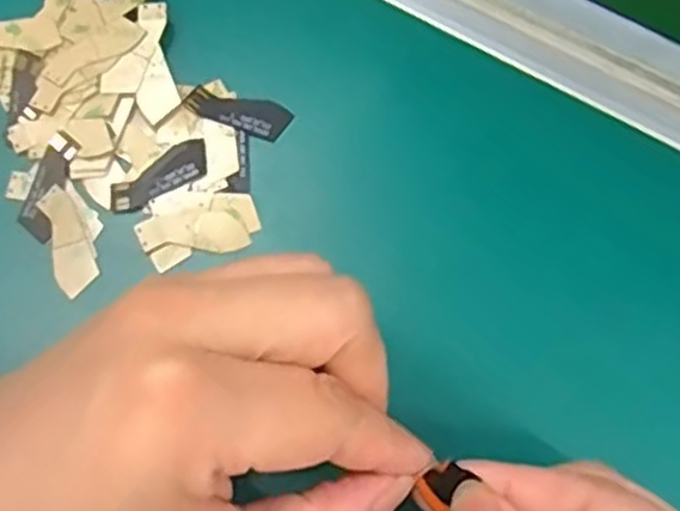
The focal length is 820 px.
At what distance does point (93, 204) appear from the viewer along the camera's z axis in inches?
10.81

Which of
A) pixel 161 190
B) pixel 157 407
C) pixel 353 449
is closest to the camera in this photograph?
pixel 157 407

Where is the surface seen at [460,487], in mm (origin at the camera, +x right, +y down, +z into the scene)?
(29, 57, 212)

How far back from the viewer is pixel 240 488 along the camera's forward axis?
20.5cm

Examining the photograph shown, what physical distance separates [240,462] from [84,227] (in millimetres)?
125

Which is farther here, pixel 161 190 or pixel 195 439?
pixel 161 190

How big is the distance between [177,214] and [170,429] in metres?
0.116

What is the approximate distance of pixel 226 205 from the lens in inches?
10.88

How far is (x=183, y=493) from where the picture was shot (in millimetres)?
175

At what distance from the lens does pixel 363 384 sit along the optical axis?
0.204 meters

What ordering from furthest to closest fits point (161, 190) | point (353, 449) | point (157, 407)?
point (161, 190), point (353, 449), point (157, 407)

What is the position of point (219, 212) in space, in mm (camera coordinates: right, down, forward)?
(-41, -15, 276)

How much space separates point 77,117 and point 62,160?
1.6cm

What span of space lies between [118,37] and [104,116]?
29 millimetres

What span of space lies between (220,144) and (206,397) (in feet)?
0.411

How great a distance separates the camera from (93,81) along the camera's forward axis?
0.276 meters

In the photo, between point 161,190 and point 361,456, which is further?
point 161,190

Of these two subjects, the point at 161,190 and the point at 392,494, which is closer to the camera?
the point at 392,494

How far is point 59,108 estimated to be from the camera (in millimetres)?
275

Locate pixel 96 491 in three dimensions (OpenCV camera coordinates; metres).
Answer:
(-0.051, 0.049, 0.171)

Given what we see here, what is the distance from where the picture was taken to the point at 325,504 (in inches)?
7.87

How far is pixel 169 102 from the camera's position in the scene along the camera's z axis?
279 mm

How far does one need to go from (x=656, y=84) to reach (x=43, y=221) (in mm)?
217
